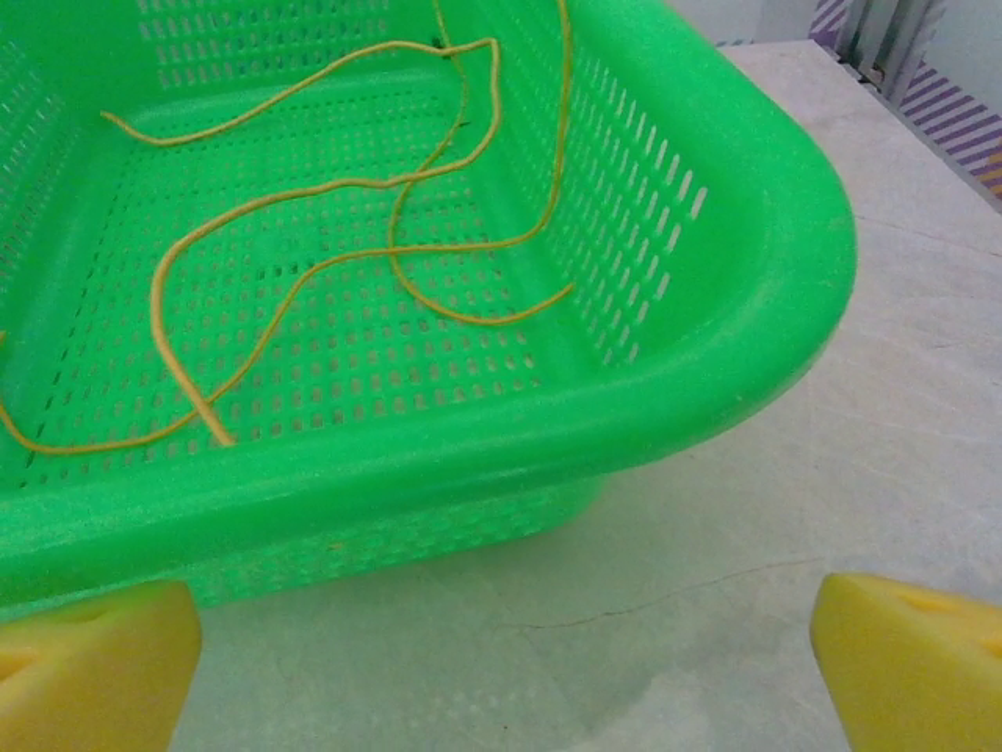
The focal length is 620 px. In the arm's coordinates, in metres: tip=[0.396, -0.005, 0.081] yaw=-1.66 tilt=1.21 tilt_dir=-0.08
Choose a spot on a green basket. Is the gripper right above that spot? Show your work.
Green basket: pixel (404, 434)
Spot straight below the gripper: (514, 729)
Gap right in the image ≈ -0.012 m
Gap up in the image ≈ 0.012 m
Image right, in the arm's axes = (cos(yaw), sin(yaw)) = (cos(-1.66), sin(-1.66)) = (-0.089, -0.996)
Image up, in the arm's axes = (-sin(yaw), cos(yaw)) = (0.996, -0.089)
Move = gap right * image right + gap up * image up = -0.012 * (-0.089, -0.996) + 0.012 * (0.996, -0.089) = (0.013, 0.011) m
New position = tip + move = (0.396, -0.005) + (0.013, 0.011) = (0.409, 0.006) m
Length of the move = sqrt(0.013^2 + 0.011^2) = 0.017 m
Lined up (within 0.02 m)? 0.017 < 0.02, so yes
